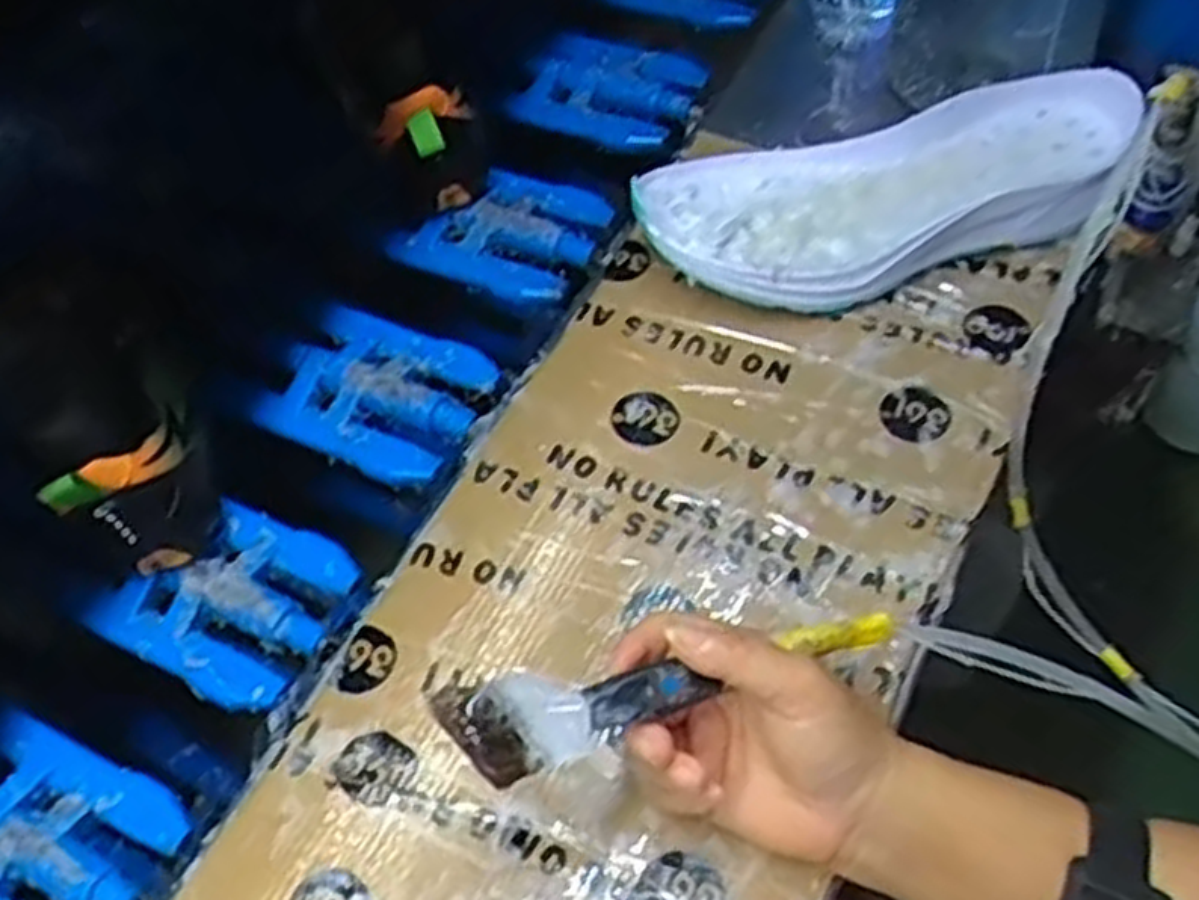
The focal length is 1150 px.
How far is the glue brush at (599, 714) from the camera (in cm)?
43.2
